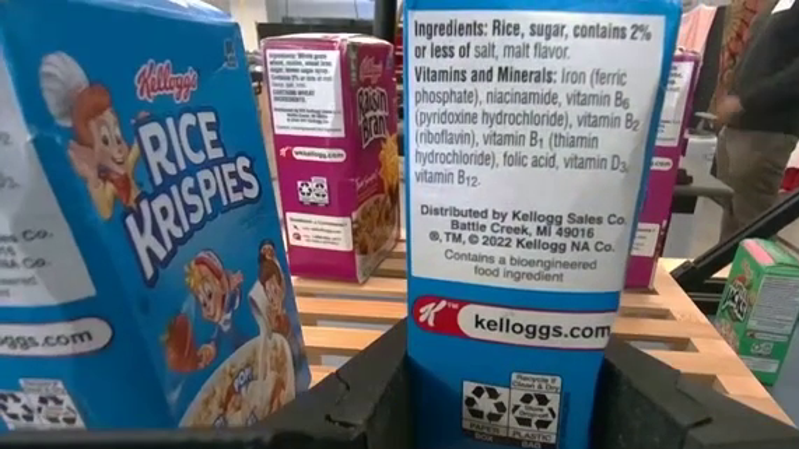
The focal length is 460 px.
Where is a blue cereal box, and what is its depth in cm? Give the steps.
Position in the image: (539, 238)
Endpoints: (407, 251), (628, 251)
Apparent span = 628 - 407 = 221 px
True span ≈ 3.4 cm
Distance = focal length * true span / apparent span = 460 * 3.4 / 221 = 7.1 cm
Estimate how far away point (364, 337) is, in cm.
19.6
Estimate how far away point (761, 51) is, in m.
1.76
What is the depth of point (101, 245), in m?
0.07
